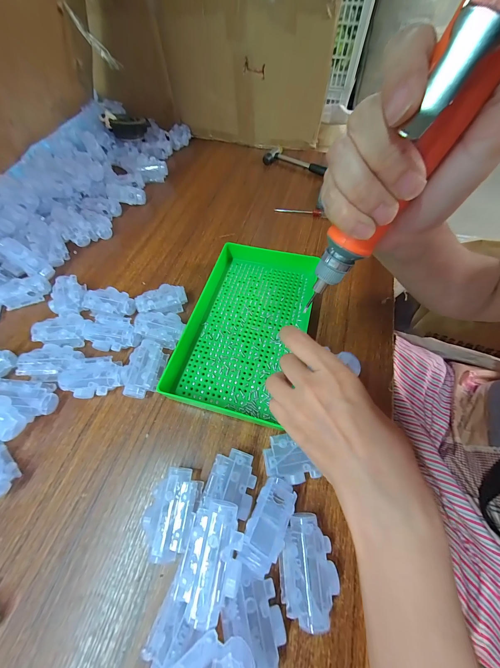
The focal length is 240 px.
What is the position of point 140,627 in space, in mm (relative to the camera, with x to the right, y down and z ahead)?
(-90, 241, 195)

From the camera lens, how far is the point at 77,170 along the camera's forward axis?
435 millimetres

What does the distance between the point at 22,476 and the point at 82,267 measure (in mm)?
308

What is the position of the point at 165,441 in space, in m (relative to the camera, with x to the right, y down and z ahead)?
(-0.095, 0.121, 0.266)

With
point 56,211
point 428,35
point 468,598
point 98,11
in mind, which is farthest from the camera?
point 98,11

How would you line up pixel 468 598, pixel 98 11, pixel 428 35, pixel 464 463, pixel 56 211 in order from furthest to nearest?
pixel 98 11 → pixel 56 211 → pixel 464 463 → pixel 468 598 → pixel 428 35

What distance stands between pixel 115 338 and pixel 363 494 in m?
0.308

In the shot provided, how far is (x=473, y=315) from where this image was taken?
304mm

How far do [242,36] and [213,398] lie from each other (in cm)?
68.3

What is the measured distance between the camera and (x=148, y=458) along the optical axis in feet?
0.844

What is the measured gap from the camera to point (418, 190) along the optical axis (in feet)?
0.404

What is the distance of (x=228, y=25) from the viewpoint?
17.78 inches

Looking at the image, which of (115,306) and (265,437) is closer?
(265,437)

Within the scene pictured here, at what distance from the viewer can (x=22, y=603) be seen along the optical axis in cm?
20.5

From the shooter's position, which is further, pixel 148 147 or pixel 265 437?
pixel 148 147

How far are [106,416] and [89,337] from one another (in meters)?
0.107

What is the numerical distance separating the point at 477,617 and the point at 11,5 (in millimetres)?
927

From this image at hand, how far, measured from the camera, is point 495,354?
2.077 feet

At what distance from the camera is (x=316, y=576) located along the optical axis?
0.629 feet

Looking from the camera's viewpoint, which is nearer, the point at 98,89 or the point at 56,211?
the point at 56,211

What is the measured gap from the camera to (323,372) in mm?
177

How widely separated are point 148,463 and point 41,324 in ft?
0.767

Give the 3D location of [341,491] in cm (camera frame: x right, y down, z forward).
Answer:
(5.9, 10.1, 15.2)
